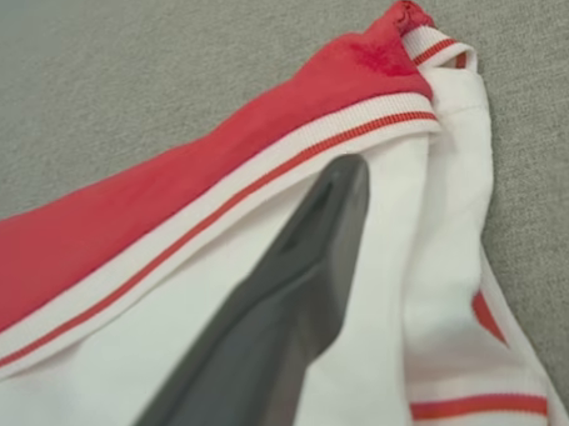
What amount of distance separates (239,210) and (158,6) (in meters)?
0.219

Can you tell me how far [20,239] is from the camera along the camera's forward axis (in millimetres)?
255

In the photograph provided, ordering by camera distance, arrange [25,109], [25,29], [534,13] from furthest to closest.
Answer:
[25,29], [25,109], [534,13]

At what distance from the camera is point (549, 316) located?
0.142 meters

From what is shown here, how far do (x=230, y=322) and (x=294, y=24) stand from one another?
0.213m

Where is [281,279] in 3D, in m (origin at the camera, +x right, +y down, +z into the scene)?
(0.000, 0.008, 0.085)

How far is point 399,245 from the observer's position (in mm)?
149

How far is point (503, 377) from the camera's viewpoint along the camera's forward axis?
12.7 cm

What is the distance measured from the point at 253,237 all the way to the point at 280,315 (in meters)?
0.103

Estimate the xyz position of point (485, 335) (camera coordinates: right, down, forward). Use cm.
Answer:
(4.2, 2.6, 12.8)

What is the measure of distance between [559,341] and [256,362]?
9.1cm

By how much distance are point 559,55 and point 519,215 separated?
0.195 feet

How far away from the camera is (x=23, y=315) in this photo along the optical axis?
0.704ft

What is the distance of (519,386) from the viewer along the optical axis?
0.408ft

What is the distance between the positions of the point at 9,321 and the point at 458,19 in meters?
0.173

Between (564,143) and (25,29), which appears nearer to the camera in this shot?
(564,143)

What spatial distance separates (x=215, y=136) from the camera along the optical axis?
21.5cm

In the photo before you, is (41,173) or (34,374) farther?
(41,173)

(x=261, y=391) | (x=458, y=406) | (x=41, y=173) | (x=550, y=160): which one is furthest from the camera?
(x=41, y=173)

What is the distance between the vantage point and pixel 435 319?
0.435 ft

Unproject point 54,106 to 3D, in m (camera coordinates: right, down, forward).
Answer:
(-0.110, -0.054, 0.342)

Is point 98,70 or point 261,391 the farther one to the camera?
point 98,70

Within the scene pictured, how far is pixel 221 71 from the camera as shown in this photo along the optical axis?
277 mm
